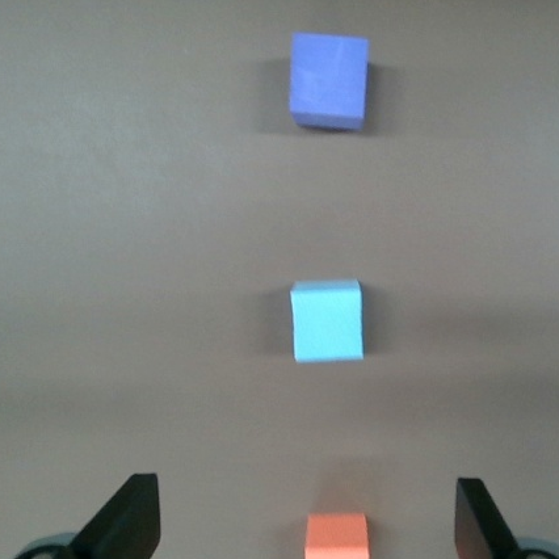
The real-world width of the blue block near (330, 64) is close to 6.0 cm.
